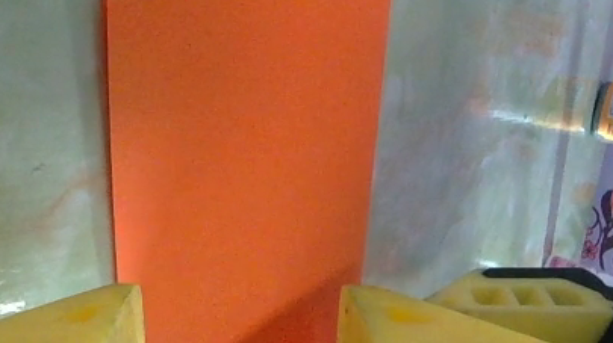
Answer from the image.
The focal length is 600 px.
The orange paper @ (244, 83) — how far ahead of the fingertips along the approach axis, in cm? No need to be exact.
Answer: ~5 centimeters.
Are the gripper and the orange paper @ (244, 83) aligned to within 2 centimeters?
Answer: Yes.
